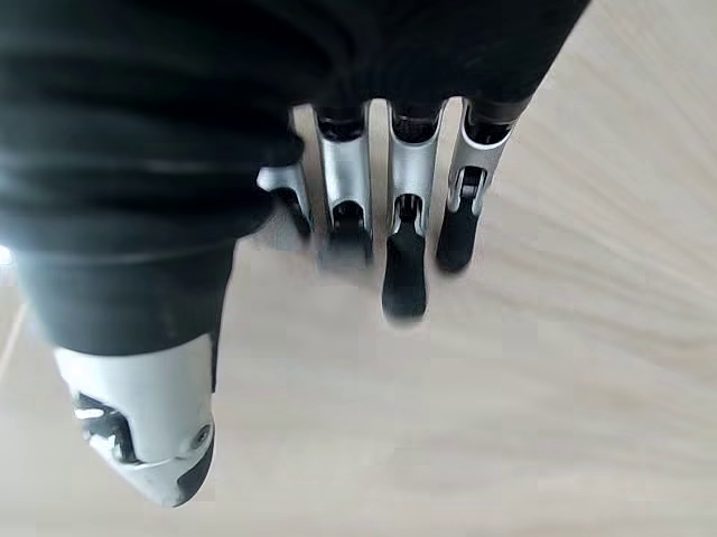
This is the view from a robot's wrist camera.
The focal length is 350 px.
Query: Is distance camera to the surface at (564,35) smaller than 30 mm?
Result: nope
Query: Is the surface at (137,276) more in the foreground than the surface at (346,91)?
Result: yep
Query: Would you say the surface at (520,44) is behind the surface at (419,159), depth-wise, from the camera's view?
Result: nope
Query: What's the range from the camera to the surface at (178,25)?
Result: approx. 32 mm
